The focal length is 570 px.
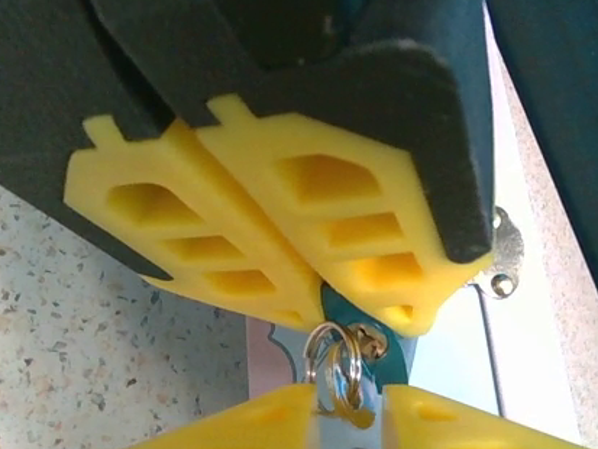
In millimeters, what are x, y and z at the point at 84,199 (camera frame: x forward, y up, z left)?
(68, 3, 25)

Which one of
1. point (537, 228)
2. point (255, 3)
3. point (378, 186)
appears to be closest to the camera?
point (255, 3)

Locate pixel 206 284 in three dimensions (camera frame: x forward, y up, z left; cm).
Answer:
(8.8, -0.9, 1.4)

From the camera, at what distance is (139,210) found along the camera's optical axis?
73mm

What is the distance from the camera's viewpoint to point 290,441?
0.072m

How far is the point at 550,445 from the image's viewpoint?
0.223ft

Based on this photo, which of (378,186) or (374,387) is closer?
(378,186)

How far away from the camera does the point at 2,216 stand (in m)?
0.176

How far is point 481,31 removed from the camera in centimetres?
6.1

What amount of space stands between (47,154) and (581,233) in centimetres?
58.1

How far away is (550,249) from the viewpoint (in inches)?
18.89

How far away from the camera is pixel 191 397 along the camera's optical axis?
0.202 meters

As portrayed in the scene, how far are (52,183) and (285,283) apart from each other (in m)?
0.035

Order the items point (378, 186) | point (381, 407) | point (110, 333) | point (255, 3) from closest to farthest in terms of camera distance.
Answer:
point (255, 3)
point (378, 186)
point (381, 407)
point (110, 333)

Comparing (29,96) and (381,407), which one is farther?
(381,407)

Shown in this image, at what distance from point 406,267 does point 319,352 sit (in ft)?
0.092

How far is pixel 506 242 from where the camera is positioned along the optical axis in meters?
0.130

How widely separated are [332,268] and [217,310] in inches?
5.84

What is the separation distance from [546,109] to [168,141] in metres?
0.562

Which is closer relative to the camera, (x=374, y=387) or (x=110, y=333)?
(x=374, y=387)

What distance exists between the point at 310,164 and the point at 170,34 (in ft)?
0.079

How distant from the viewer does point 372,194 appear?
61mm

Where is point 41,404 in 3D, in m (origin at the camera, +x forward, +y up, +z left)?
(0.169, -0.051, 0.073)
